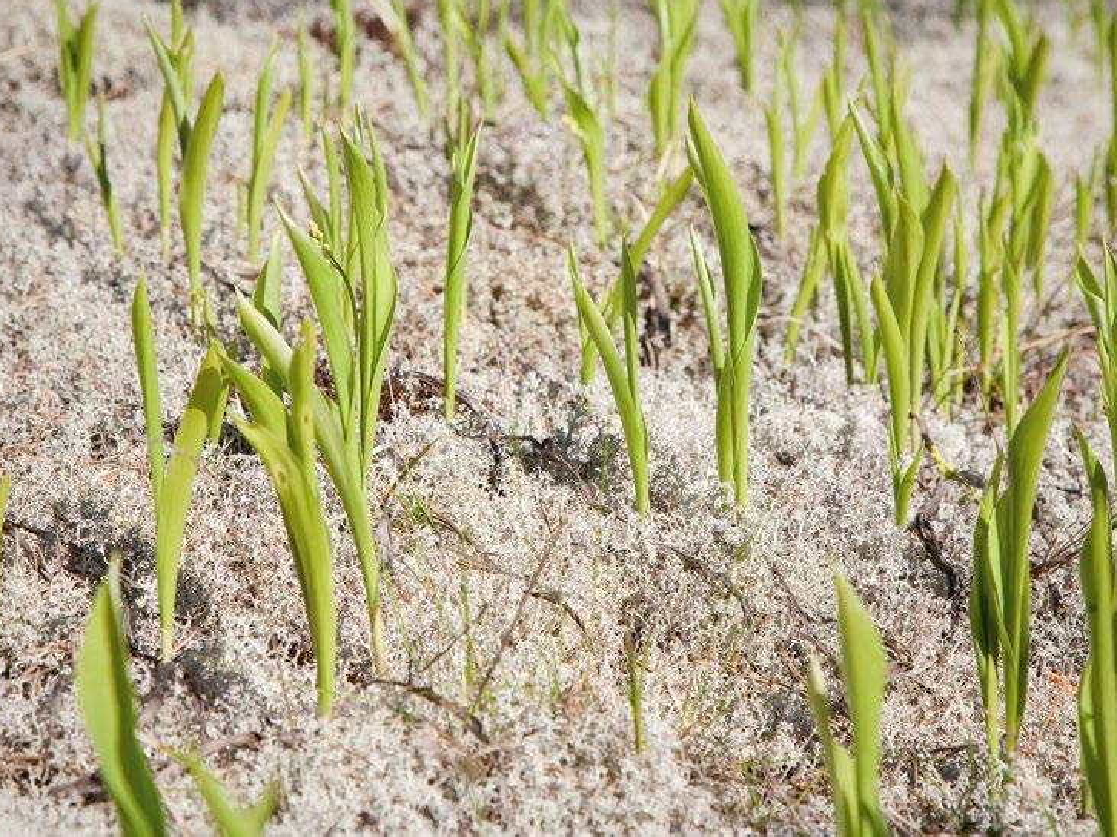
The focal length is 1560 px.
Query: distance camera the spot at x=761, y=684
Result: approximately 51.9 cm
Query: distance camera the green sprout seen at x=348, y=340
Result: approximately 49.6 cm
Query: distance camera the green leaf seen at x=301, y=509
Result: approximately 44.7 cm
